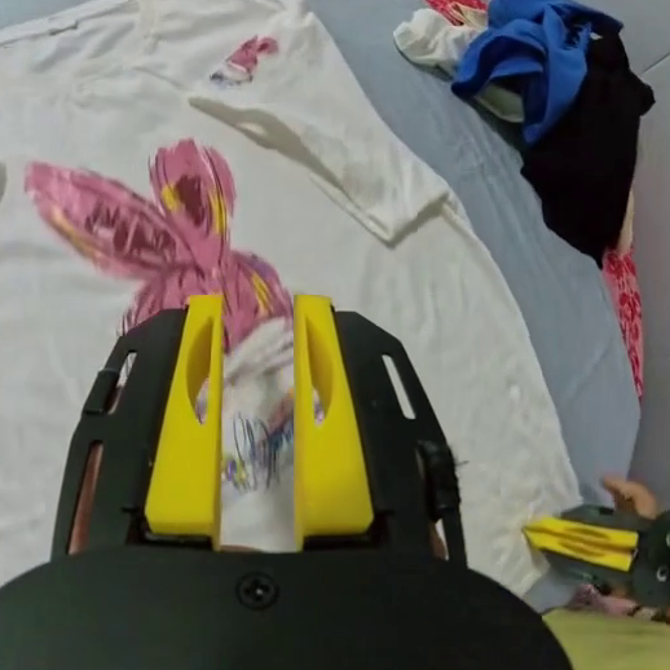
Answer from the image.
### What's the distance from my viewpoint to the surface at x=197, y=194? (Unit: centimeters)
23.8

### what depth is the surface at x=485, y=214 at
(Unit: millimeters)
372

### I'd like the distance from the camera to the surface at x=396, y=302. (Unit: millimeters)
301

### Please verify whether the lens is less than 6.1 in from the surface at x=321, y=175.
no

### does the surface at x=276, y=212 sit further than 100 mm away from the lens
yes

